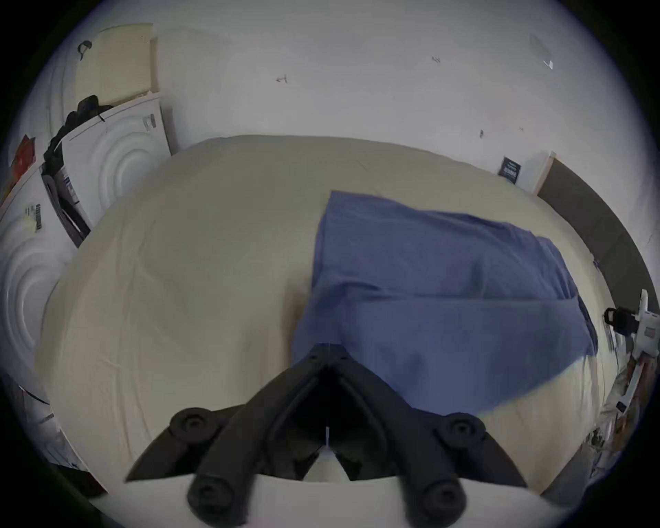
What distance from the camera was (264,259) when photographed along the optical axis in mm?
235

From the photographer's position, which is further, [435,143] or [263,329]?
[435,143]

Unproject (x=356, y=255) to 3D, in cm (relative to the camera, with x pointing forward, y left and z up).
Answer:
(24.4, -3.2, 1.2)

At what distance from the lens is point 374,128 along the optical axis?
72.1cm

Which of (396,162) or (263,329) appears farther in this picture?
(396,162)

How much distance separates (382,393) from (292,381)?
37 millimetres

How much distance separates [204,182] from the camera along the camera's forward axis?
0.379 metres

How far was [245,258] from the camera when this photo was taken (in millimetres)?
234

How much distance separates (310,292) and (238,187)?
296 millimetres

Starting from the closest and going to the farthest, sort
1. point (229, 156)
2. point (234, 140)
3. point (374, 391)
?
point (374, 391) < point (229, 156) < point (234, 140)

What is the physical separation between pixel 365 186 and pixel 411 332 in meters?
0.303

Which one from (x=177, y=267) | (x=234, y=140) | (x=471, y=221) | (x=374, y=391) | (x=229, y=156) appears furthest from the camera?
(x=234, y=140)

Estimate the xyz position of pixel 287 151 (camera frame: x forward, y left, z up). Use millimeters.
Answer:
(529, 134, 350)

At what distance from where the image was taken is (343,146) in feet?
1.992

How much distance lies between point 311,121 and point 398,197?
65.0cm

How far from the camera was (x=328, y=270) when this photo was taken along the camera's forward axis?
0.744 ft

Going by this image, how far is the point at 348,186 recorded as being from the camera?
372 millimetres

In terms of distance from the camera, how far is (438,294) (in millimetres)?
214

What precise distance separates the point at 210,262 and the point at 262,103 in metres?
0.839

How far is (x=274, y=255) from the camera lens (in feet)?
0.790

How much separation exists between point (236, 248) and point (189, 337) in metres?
0.130

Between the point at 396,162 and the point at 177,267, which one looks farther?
the point at 396,162

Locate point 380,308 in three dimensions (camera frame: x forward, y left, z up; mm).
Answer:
(199, -53, -47)
